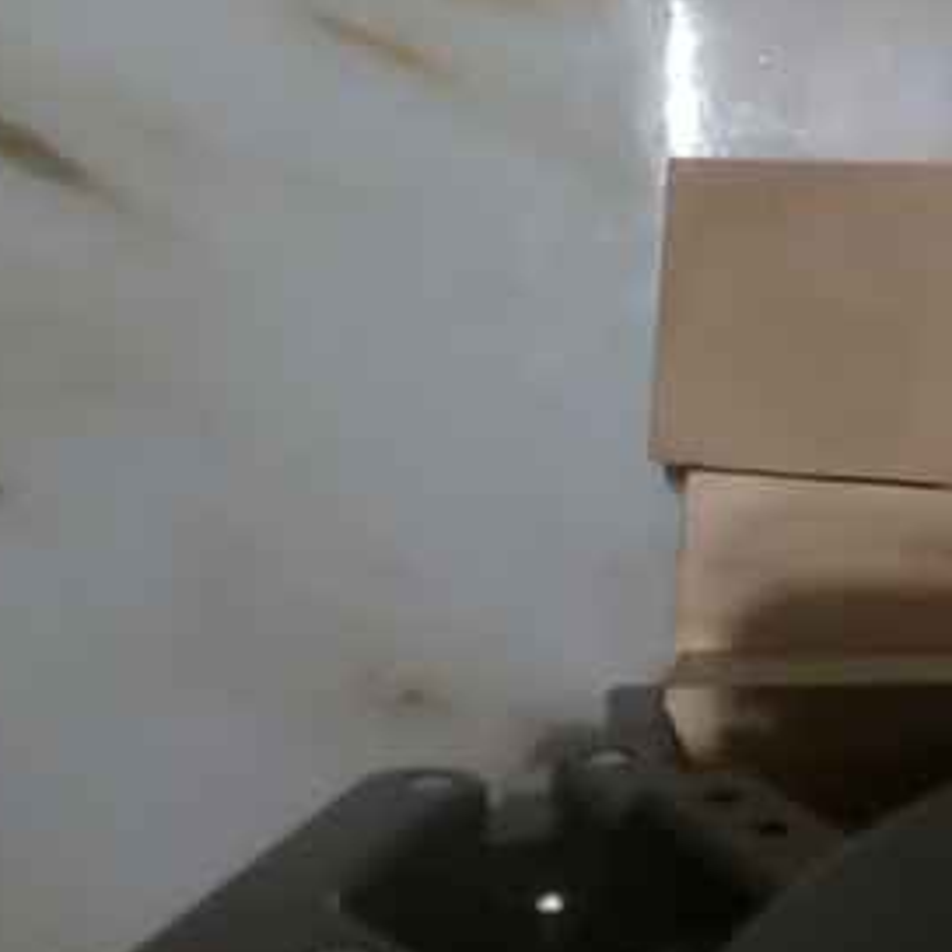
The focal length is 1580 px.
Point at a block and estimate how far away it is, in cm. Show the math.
Position in the image: (817, 302)
Opposite edges: (805, 472), (825, 161)
Size in pixels = sqrt((825 - 805)**2 + (472 - 161)**2) = 312 px
True size ~ 4.8 cm
Depth = focal length * true size / size in pixels = 1580 * 4.8 / 312 = 24.3 cm
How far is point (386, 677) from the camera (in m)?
0.300
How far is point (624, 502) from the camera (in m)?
0.295
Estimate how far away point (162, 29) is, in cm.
30.6
